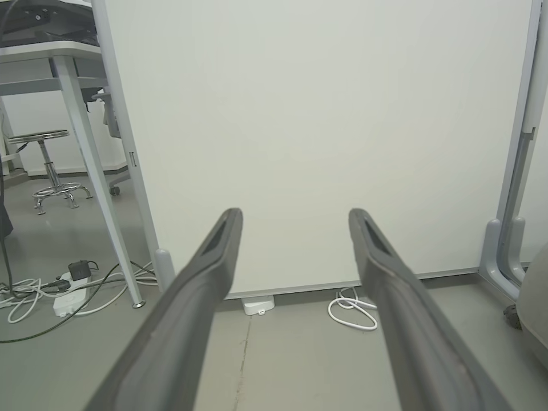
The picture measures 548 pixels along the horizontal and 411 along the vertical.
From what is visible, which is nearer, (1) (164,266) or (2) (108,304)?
(1) (164,266)

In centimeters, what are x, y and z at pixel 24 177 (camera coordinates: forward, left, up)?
(311.1, 261.9, 29.9)

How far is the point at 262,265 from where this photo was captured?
0.810 metres

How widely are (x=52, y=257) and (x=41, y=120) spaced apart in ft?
6.942

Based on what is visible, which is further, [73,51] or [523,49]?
[73,51]

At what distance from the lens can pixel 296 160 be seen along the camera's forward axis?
2.283ft

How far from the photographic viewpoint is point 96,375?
72.2 cm

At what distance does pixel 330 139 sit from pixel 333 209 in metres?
0.187

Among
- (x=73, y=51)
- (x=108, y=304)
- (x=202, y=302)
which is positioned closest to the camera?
(x=202, y=302)

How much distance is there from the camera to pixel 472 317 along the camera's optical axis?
0.733 meters

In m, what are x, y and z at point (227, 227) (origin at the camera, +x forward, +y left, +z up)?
(0.102, 0.016, -0.008)

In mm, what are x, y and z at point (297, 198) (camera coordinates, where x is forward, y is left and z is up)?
(734, -62, 17)

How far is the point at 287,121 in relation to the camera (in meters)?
0.660

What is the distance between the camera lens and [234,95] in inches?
25.30

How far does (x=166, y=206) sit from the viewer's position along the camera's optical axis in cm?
74.8

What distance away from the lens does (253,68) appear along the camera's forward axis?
24.41 inches

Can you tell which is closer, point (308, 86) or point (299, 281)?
point (308, 86)

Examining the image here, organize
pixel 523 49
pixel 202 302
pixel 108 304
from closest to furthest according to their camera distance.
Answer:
1. pixel 202 302
2. pixel 523 49
3. pixel 108 304

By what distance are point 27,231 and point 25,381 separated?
4.382 ft

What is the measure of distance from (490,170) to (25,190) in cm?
344.6

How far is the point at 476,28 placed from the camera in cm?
56.8

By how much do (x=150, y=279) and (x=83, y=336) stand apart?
28.4 centimetres

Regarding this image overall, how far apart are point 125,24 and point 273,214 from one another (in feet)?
1.753
